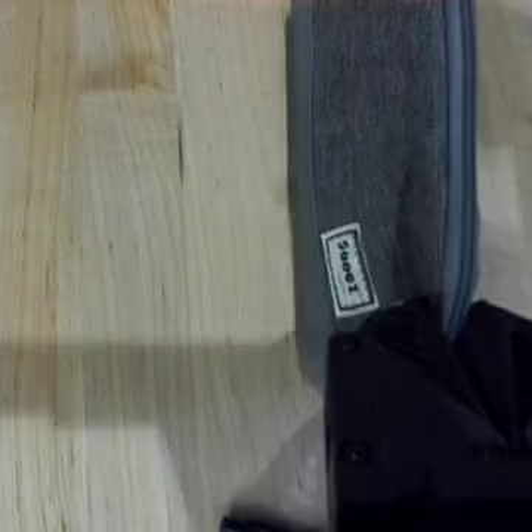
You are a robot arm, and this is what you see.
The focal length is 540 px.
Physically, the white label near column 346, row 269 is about 4 centimetres in length.
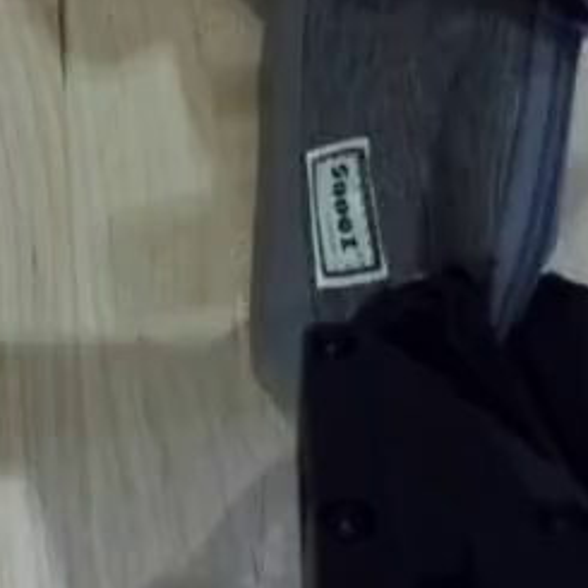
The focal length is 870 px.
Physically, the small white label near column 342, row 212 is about 4 centimetres in length.
